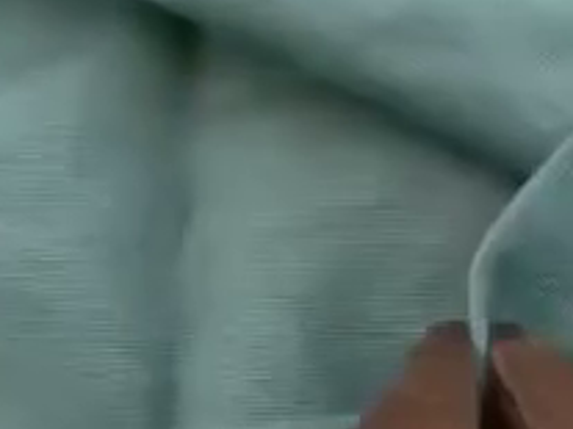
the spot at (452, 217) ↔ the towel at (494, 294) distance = 1.4 centimetres
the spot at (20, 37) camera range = 14.5 centimetres
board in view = no
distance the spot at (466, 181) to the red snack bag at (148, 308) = not in the image
